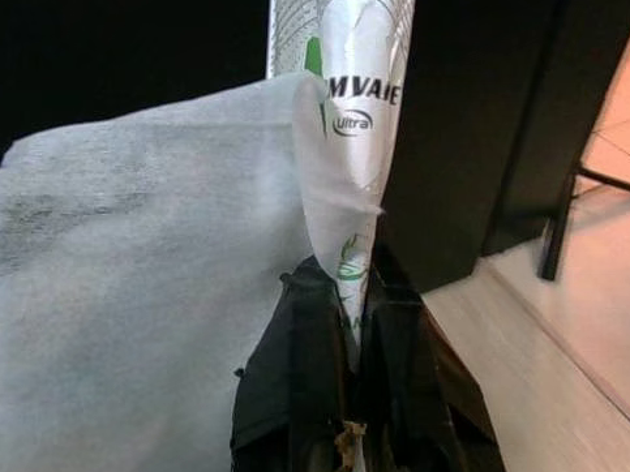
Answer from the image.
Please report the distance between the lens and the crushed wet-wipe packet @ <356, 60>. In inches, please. 3.1 in
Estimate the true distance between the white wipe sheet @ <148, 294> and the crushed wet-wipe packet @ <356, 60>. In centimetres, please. 5.3 cm
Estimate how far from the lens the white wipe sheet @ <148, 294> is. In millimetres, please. 93 mm
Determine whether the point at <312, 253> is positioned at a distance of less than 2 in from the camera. no
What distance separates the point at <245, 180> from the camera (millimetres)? 92 mm
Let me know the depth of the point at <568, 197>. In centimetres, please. 100.1 cm
